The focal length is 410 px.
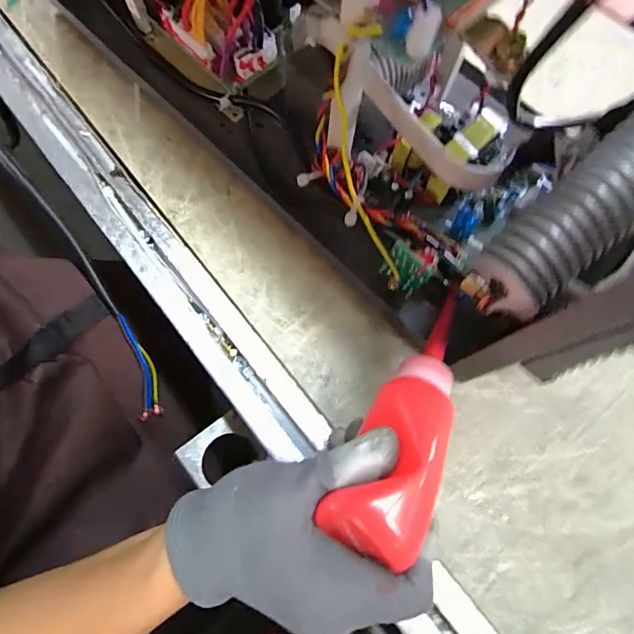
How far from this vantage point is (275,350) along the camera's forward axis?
0.890 ft

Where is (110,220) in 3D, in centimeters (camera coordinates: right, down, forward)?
(-14.9, -6.9, 29.5)

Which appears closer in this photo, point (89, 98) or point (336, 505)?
point (336, 505)

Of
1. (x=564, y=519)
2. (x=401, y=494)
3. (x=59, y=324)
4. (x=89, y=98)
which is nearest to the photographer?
(x=401, y=494)

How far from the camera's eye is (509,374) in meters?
0.27

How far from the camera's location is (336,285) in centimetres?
28.6

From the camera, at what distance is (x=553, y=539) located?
24.2 cm

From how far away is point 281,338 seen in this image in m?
0.27

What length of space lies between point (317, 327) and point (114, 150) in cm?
20.9

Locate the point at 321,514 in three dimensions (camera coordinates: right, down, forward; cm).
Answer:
(0.2, 8.7, 18.0)

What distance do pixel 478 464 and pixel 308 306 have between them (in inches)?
5.78

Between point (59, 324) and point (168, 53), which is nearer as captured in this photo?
point (168, 53)

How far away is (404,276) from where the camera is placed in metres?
0.24

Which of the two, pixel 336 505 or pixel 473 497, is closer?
pixel 336 505

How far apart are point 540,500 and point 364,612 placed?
142 mm

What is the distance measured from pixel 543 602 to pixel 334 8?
12.69 inches

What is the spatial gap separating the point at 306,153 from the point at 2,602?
32.2 cm

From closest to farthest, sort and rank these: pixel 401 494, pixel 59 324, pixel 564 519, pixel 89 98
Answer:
pixel 401 494 < pixel 564 519 < pixel 89 98 < pixel 59 324

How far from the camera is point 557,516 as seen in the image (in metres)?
0.25

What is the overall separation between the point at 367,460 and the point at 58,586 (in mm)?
191

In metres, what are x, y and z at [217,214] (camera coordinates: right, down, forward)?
(-0.072, -0.074, 0.299)

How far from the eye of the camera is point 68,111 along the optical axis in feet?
1.08

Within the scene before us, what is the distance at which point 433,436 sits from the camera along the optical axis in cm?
19.0
